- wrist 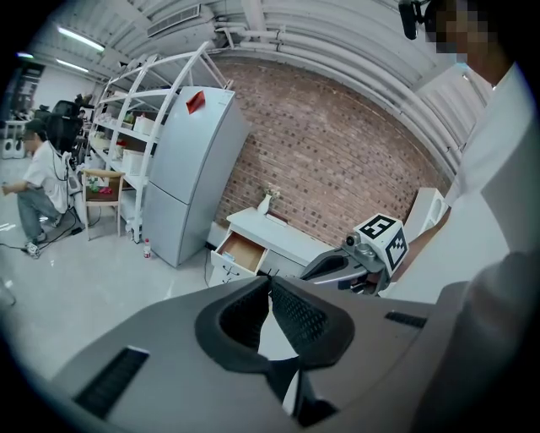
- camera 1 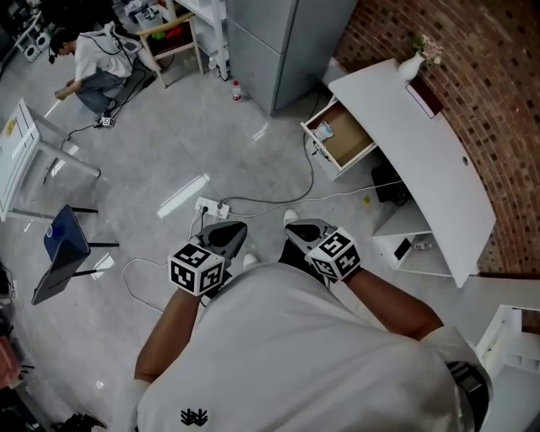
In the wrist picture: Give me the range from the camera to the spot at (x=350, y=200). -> 1.38 m
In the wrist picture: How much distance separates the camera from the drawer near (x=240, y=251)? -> 1.03 m
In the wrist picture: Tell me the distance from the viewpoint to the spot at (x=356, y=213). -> 1.39 m
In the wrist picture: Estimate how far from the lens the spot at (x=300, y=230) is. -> 1.51 m
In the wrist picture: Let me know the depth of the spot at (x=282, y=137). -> 1.35 m
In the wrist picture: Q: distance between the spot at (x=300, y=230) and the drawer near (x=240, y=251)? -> 0.77 m
